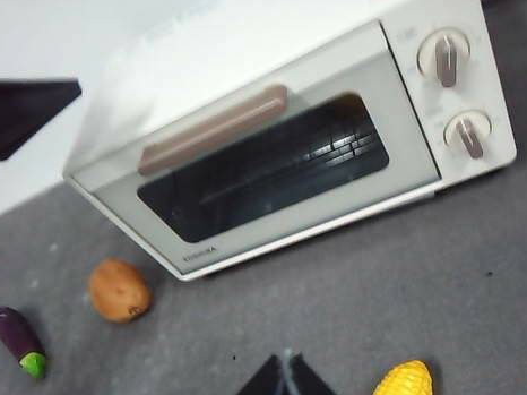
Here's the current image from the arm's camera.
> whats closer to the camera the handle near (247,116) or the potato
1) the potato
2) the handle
2) the handle
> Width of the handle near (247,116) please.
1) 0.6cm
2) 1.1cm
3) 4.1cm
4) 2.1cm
4) 2.1cm
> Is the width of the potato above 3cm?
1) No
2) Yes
2) Yes
